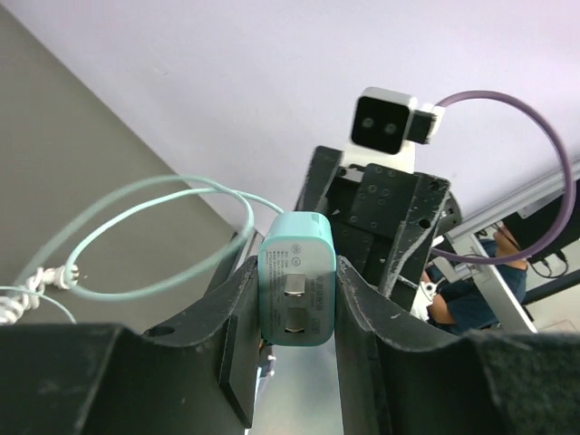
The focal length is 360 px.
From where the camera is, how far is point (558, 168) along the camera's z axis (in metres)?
0.760

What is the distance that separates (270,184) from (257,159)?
0.068 meters

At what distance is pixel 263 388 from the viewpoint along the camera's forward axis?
644mm

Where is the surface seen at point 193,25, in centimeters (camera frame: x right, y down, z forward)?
(-19.5, -37.0, 67.5)

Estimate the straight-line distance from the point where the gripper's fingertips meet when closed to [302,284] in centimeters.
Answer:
2.9

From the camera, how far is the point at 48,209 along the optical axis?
503mm

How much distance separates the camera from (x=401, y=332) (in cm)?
7.1

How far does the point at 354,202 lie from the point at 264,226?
64.8 centimetres

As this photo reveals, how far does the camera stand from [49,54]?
670mm

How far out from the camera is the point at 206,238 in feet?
2.439

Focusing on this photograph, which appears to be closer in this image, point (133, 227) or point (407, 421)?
point (407, 421)

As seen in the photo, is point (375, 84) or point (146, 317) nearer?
point (146, 317)

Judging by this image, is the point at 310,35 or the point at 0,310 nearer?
the point at 0,310

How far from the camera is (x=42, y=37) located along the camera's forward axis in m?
0.696

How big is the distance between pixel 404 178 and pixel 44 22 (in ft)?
2.666

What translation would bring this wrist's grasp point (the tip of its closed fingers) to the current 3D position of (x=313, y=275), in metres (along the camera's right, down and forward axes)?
(0.005, 0.001, -0.027)

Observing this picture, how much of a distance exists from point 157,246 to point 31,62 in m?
0.398

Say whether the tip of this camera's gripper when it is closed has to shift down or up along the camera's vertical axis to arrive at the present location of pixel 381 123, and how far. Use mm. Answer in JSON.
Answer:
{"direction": "up", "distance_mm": 91}

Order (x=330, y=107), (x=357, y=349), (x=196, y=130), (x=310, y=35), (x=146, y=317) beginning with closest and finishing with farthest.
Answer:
(x=357, y=349) < (x=146, y=317) < (x=310, y=35) < (x=330, y=107) < (x=196, y=130)

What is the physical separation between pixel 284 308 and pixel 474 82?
713 mm

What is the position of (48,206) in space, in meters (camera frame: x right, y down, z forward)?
(-0.356, -0.017, 0.506)

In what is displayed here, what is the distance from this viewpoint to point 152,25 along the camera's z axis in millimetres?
683

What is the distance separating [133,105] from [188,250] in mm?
352

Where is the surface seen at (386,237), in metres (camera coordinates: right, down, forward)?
(0.066, 0.014, 0.255)

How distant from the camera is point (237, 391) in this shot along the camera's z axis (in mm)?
93

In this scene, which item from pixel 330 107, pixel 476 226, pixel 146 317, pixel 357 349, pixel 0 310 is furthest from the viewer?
pixel 476 226

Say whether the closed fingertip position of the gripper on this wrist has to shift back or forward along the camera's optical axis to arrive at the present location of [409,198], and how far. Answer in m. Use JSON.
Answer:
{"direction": "forward", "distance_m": 0.107}
